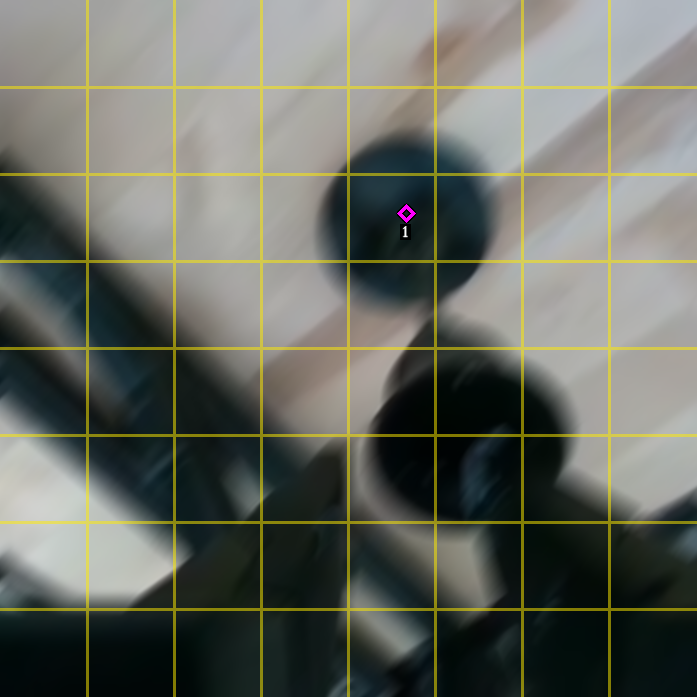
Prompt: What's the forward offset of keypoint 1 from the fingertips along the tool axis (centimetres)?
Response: Something like 15.9 centimetres.

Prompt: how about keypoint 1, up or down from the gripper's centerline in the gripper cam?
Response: In the picture, up.

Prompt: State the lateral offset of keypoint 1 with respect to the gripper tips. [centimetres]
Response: Approximately 1.2 centimetres to the right.

